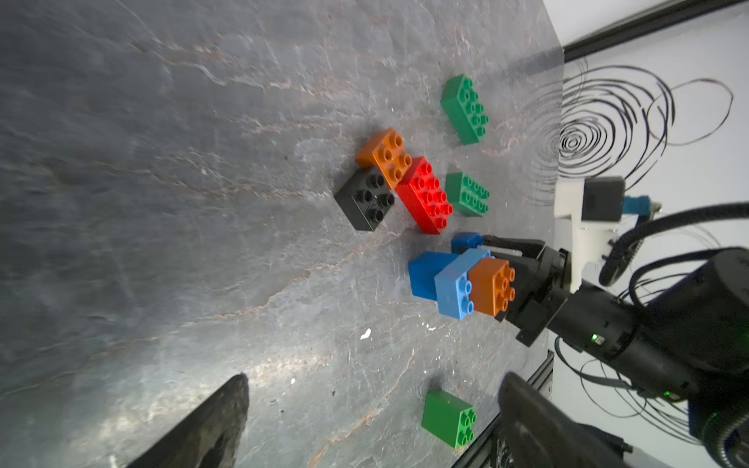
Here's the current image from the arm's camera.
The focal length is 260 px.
Can the hand, opened 7 cm, get around the orange square located at (492, 275)?
Yes.
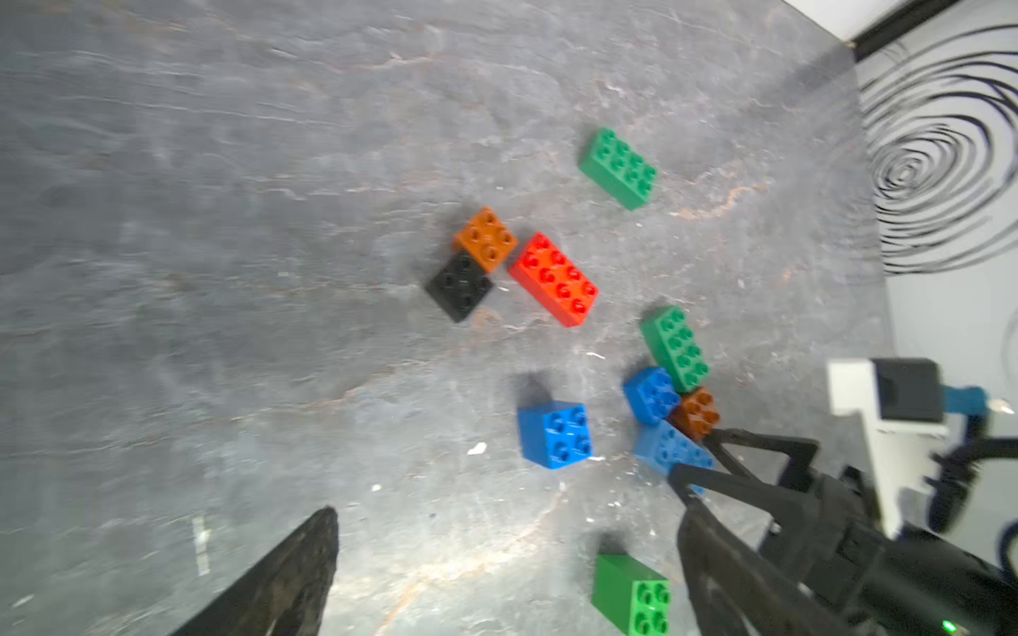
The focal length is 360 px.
Can the hand, opened 7 cm, get around the orange brick located at (485, 239)?
Yes.
